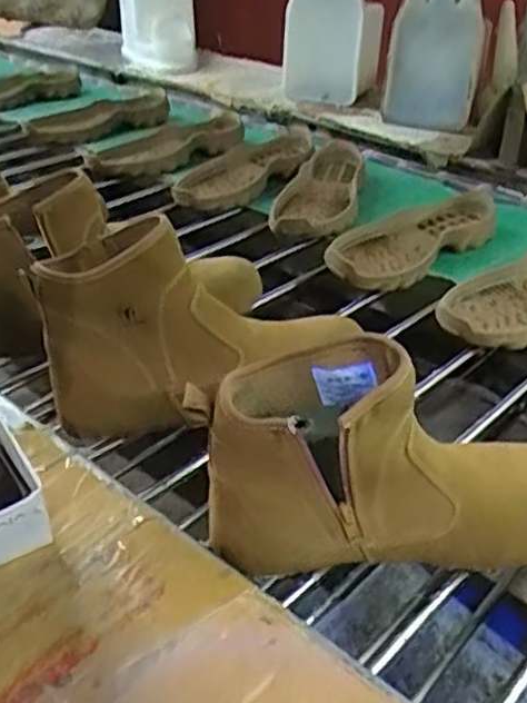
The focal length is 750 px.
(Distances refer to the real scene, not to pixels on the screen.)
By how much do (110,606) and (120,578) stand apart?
2.1 centimetres

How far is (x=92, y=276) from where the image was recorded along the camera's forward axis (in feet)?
1.89

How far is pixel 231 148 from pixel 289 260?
0.936ft

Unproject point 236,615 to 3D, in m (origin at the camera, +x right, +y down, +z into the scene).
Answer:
(-0.016, 0.158, 0.446)

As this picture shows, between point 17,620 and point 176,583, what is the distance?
0.317 feet

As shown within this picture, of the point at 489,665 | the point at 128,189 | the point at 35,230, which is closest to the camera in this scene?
the point at 35,230

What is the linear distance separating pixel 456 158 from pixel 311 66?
33.9 cm

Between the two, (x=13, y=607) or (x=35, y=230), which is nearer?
(x=13, y=607)

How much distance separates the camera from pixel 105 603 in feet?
1.50

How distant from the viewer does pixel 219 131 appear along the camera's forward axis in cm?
120.7

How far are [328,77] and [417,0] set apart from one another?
0.686 feet

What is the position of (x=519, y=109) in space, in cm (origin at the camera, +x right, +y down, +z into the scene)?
(36.6, -34.6, 108.7)

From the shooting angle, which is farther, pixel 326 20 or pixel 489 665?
pixel 326 20

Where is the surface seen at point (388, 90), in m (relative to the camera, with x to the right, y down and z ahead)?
(0.216, -0.451, 1.309)

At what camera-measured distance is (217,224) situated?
1025 millimetres

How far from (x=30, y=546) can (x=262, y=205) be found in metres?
0.70

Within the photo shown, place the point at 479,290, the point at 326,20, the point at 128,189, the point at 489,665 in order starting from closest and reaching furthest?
the point at 479,290 → the point at 489,665 → the point at 128,189 → the point at 326,20

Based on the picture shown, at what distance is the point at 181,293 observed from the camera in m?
0.60

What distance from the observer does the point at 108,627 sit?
0.44m

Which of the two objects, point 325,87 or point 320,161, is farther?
point 325,87

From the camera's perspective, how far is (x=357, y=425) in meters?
0.43

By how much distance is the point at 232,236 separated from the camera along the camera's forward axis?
3.224ft

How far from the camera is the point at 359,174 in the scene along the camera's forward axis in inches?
43.07
